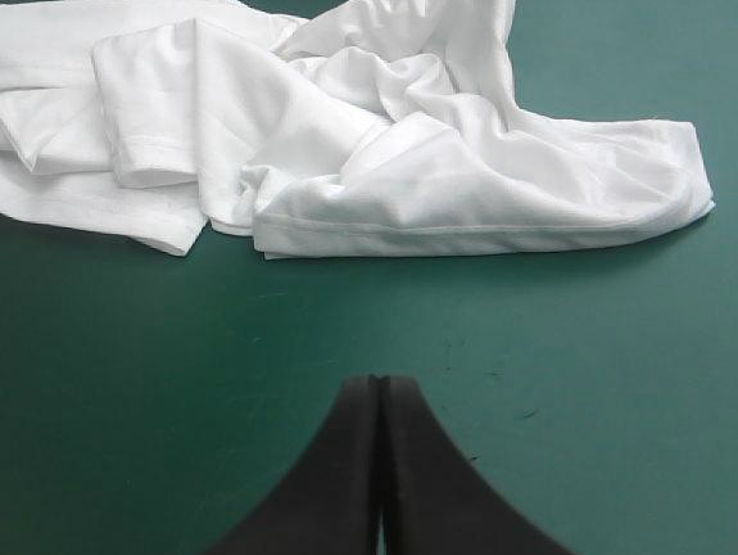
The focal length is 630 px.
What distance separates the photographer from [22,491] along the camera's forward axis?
0.253 meters

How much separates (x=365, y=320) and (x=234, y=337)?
0.203ft

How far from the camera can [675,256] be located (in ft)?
1.071

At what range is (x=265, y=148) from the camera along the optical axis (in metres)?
0.372

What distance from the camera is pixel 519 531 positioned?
7.1 cm

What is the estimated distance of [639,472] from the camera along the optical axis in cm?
25.6

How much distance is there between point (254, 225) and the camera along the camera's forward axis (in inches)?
12.71

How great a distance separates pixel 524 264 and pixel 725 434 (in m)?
0.114

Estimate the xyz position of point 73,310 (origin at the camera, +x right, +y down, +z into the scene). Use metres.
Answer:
(-0.142, 0.016, 0.309)

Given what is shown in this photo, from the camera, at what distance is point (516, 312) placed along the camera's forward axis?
1.000ft

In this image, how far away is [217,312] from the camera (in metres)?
0.306

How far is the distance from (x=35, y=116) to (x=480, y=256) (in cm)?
28.0

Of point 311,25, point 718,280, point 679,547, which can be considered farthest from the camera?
point 311,25

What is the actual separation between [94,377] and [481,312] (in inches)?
7.06

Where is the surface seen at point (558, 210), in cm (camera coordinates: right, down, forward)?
(9.5, -3.4, 31.5)

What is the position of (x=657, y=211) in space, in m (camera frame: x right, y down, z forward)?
(0.149, -0.034, 0.328)

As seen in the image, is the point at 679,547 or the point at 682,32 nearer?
the point at 679,547

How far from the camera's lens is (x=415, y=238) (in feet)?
1.046

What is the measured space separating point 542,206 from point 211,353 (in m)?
0.174

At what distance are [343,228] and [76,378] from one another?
141mm

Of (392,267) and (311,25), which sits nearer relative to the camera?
(392,267)

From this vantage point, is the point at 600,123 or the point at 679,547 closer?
the point at 679,547

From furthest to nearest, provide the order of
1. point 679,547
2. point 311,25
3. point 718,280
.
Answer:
point 311,25 → point 718,280 → point 679,547
